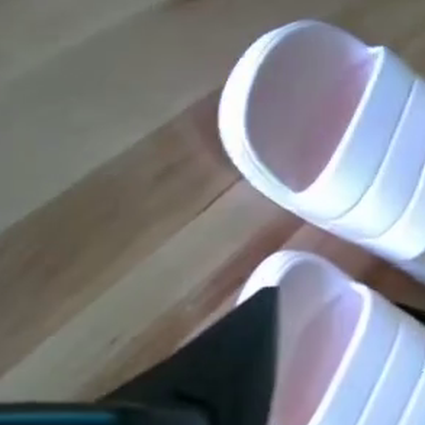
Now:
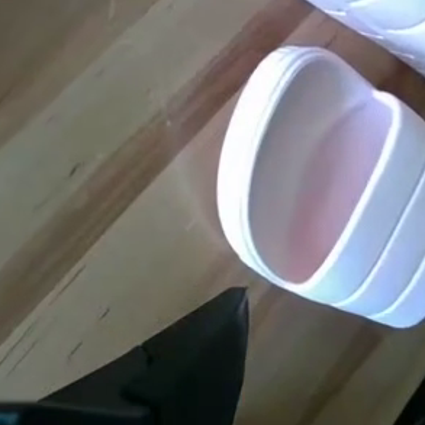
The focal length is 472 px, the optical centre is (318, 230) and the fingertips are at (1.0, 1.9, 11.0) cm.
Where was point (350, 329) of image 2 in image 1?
out of view
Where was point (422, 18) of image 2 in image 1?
[384, 230]
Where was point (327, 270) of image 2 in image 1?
out of view
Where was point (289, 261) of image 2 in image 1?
out of view
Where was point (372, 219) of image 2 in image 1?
[347, 391]
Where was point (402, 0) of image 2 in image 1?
[367, 218]
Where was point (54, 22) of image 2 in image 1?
[117, 237]
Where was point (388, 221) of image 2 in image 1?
[361, 394]
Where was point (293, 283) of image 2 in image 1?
out of view
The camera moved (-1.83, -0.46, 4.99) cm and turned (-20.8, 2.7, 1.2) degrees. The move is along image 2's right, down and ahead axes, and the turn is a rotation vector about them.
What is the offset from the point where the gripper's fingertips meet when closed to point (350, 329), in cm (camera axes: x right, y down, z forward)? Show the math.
Same point in image 1: out of view, so can't triangulate
Depth by eye ~ 30.6 cm
Right of the camera = (x - centre x) * depth / focal length = (350 - 318) * 30.6 / 472 = 2.1 cm
Down from the camera = (y - centre y) * depth / focal length = (329 - 230) * 30.6 / 472 = 6.4 cm
Offset = (right, down, depth) - fingertips = (2.1, 6.4, 30.6) - (1.0, 1.9, 11.0) = (1.1, 4.5, 19.6) cm
Between the fingers? no
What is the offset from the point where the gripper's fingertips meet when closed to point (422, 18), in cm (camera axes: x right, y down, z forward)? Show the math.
Same point in image 1: (384, 230)
Lens distortion: small
Without the rotation = (384, 230) rotated by (20.8, -2.7, -1.2) degrees = (363, 50)
Parallax in x = 363 - 422 = -59 px
Pixels from centre = 363 - 318 = 45 px
Depth = (focal length * move right - pixels from centre * move ahead) / parallax = (472 * (-1.83) - 45 * 4.99) / (-59) = (-863.76 - 224.55) / (-59) = -1088.31 / (-59) = 18.4 cm
Right of the camera = (x - centre x) * depth / focal length = (422 - 318) * 18.4 / 472 = 4.1 cm
Down from the camera = (y - centre y) * depth / focal length = (18 - 230) * 18.4 / 472 = -8.3 cm
Offset = (right, down, depth) - fingertips = (4.1, -8.3, 18.4) - (1.0, 1.9, 11.0) = (3.1, -10.2, 7.4) cm
Between the fingers? no
